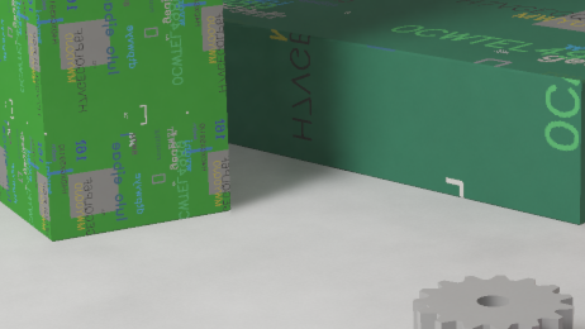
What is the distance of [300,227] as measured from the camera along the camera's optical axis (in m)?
0.658

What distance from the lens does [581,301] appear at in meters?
0.573

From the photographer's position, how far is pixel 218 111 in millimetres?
667

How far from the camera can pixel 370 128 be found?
713 mm

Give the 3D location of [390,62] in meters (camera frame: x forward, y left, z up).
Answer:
(0.697, -0.038, 0.040)

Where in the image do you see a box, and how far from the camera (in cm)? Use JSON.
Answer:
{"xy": [509, 76], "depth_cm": 65.7}

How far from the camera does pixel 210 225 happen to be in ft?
2.173

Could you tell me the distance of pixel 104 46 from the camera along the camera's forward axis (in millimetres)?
640

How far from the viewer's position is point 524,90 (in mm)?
653

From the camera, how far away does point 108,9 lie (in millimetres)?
638
